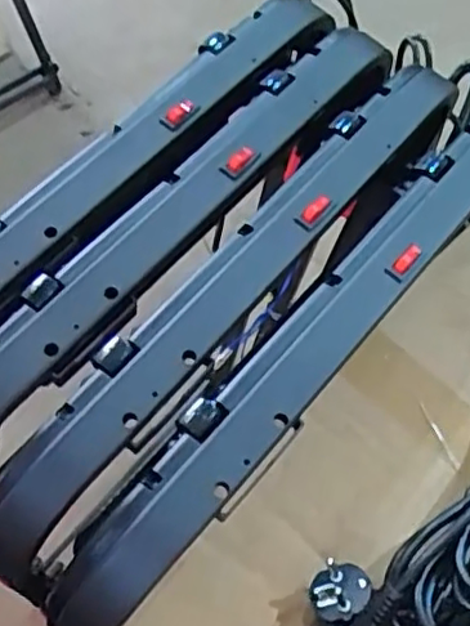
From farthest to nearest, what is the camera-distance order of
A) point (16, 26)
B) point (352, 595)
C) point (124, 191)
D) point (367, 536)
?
point (16, 26) > point (124, 191) > point (367, 536) > point (352, 595)

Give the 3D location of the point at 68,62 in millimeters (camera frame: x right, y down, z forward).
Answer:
(-597, -901, 2788)

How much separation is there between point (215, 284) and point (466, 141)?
0.661 feet

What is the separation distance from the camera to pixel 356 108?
54.8 centimetres

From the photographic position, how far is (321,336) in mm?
452

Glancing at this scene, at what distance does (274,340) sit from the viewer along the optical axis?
1.479 ft

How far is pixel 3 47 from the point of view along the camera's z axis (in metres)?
2.32

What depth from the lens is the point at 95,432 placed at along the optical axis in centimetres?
44.0

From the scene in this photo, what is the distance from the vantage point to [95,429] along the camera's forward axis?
44.0 cm

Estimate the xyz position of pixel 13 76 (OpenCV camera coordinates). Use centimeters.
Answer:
(-66.1, -70.7, 232.3)

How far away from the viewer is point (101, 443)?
43.9 centimetres

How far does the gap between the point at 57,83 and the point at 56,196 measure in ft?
6.03

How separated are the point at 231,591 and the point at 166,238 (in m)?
0.23

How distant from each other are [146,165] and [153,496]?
0.817ft

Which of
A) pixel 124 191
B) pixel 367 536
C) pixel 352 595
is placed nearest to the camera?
pixel 352 595

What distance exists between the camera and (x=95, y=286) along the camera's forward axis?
0.48 m

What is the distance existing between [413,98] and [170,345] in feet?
0.84

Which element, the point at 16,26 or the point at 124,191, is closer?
the point at 124,191

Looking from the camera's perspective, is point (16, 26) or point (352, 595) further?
point (16, 26)

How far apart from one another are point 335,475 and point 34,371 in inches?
8.24

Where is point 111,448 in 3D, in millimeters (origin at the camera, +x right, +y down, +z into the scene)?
(-70, 77, 438)

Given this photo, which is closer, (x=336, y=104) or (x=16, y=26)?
(x=336, y=104)

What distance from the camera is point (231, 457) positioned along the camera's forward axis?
0.42 metres
